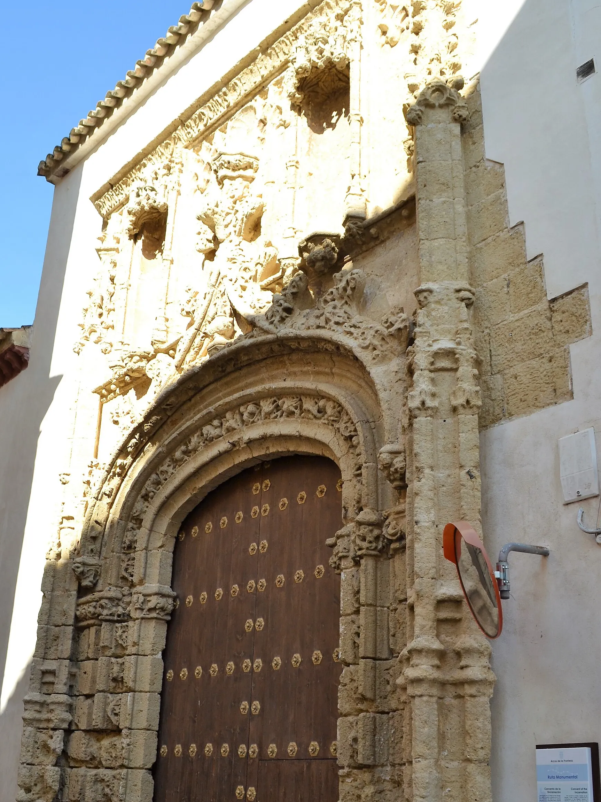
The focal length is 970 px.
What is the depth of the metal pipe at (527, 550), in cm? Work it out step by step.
Edge pixels: (498, 555), (549, 548)
Real size ≈ 21.6 cm
Apparent size = sqrt((549 - 498)^2 + (555 - 548)^2) = 51 px
Depth = focal length * real size / apparent size = 970 * 21.6 / 51 = 410.8 cm
